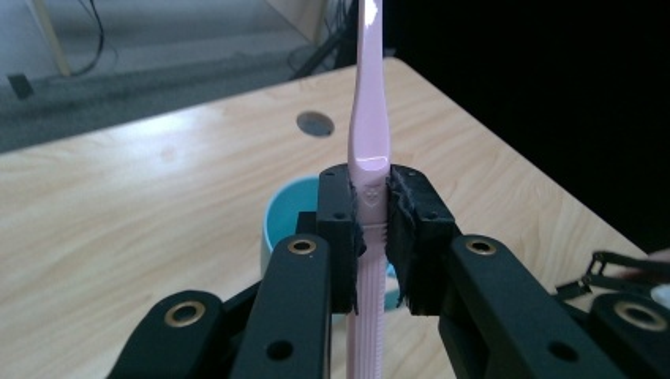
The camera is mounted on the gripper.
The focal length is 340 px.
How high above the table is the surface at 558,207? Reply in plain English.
Relative to the table, the height of the surface at 558,207 is 0.000 m.
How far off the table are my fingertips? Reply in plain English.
To bring its tips level with the table, the hand must descend 0.196 m.
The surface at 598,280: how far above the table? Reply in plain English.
Relative to the table, the height of the surface at 598,280 is 0.074 m.
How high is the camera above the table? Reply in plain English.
The camera is 0.277 m above the table.
